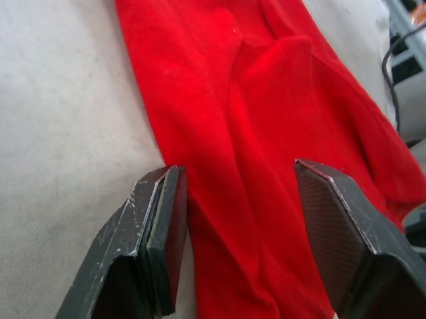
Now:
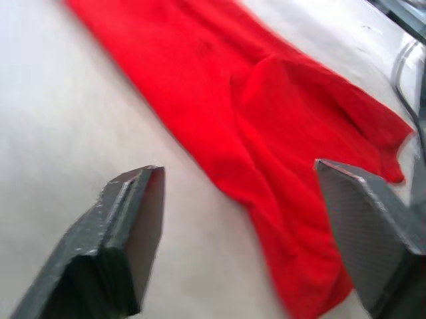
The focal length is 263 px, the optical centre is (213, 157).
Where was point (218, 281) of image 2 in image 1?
out of view
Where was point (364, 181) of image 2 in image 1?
on the gripper
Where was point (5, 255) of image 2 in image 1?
out of view
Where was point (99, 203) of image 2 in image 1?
on the gripper
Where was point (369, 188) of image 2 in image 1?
on the gripper
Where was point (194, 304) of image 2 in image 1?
out of view
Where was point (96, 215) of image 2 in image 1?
on the gripper
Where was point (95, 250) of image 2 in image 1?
on the gripper
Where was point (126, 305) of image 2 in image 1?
on the gripper
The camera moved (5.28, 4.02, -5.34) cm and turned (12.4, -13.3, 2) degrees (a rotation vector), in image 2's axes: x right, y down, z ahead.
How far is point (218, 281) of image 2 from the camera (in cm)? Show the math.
Same point in image 1: out of view, so can't triangulate
Estimated depth ≈ 11.4 cm
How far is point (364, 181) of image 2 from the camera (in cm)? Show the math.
Same point in image 1: it moves with the camera, so can't triangulate
Estimated depth ≈ 7.1 cm
